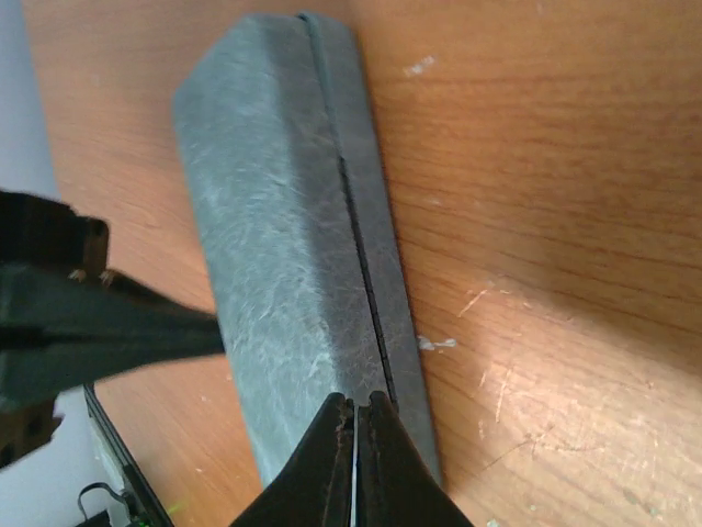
> Depth of point 396,170 from the viewer?
0.128 metres
> Depth of point 281,404 from the viewer?
0.138 metres
> Depth of point 423,370 from the viewer?
0.137 metres
> Depth of point 245,156 from the viewer?
0.126 metres
> Depth of point 438,205 from the viewer?
0.120 metres
> Depth of point 171,123 from the viewer?
0.235 metres
> Looking at this photo, what's the depth of point 156,41?
0.227 metres
